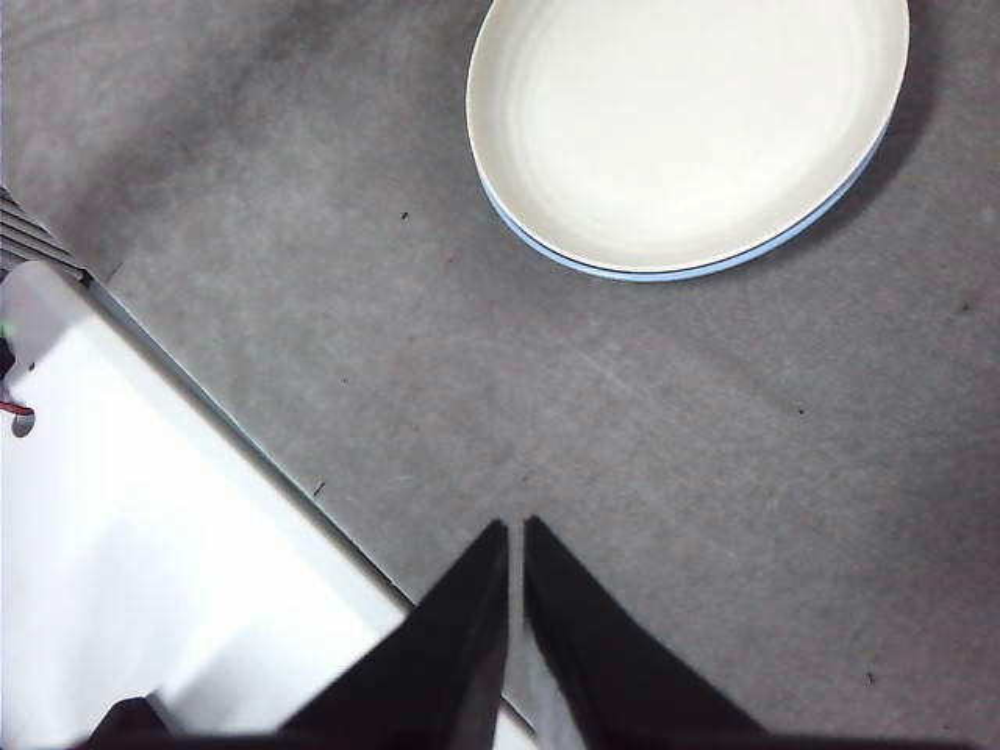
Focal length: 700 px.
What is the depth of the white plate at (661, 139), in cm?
32.5
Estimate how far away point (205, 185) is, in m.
0.454
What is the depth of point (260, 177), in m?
0.440
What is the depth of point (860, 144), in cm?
30.0
